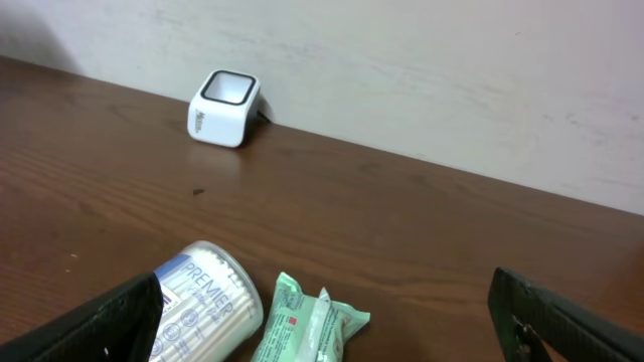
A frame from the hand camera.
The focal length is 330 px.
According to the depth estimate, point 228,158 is 484 millimetres from the camera.
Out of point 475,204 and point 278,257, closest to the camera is point 278,257.
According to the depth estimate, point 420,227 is 426 millimetres from the camera.
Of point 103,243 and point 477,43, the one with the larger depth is point 477,43.
